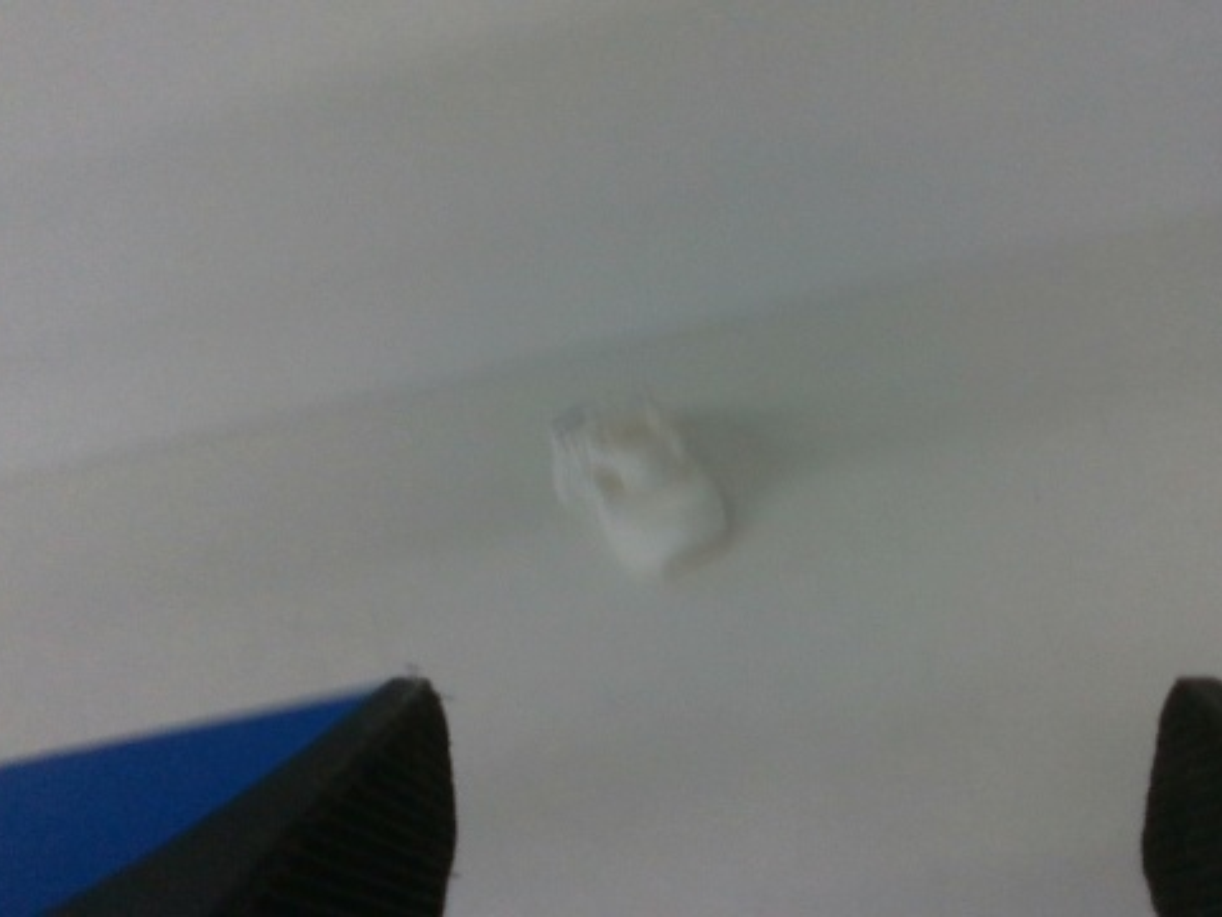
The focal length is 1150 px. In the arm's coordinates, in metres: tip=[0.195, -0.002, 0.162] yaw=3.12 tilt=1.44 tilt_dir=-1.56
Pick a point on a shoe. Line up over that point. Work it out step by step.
Shoe: at (642, 485)
Where the gripper would land: below the image
Offset right in the image ≈ -0.078 m
Offset up in the image ≈ 0.309 m
Image right, in the arm's axes = (cos(yaw), sin(yaw)) = (cos(3.12), sin(3.12)) = (-1.000, 0.022)
Image up, in the arm's axes = (-sin(yaw), cos(yaw)) = (-0.022, -1.000)
Move = offset right × image right + offset up × image up = -0.078 × (-1.000, 0.022) + 0.309 × (-0.022, -1.000) = (0.071, -0.311) m
New position = tip + move = (0.195, -0.002) + (0.071, -0.311) = (0.266, -0.313) m
Length of the move = √(0.071² + (-0.311)²) = 0.319 m
Already lined up (within 0.02 m)? 0.319 ≥ 0.02, so no
